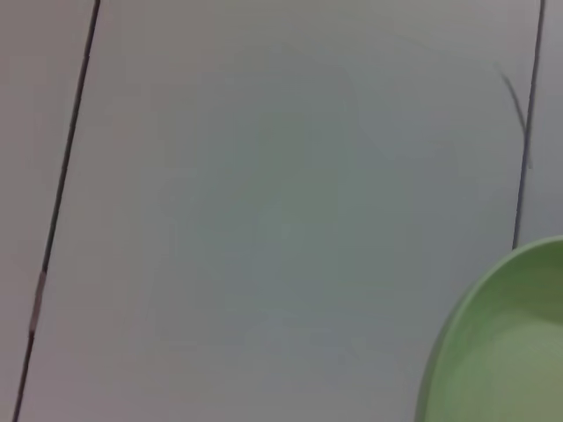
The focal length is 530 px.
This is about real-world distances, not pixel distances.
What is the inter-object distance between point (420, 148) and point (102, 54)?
0.941 ft

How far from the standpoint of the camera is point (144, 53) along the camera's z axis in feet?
1.471

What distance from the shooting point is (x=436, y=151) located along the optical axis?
19.42 inches

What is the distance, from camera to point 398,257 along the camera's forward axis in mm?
482

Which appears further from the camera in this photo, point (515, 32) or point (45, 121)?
point (515, 32)

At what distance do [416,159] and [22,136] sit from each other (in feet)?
1.096

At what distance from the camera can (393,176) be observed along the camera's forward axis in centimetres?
48.5

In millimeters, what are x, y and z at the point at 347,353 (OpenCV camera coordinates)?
(63, 123, 468)

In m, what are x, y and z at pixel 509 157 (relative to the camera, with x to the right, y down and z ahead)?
(0.219, -0.052, 0.507)

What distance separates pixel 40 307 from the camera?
42.6 centimetres

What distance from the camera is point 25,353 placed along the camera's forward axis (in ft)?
1.384

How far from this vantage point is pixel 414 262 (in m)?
0.484

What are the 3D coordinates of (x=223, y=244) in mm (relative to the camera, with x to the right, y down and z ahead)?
(-45, 27, 454)

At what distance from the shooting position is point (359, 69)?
483 millimetres

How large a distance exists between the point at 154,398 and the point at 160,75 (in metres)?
0.267

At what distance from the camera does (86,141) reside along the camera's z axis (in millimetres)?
437

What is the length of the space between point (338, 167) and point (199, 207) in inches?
5.02

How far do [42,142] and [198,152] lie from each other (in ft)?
0.401

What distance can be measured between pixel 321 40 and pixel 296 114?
7.1 cm
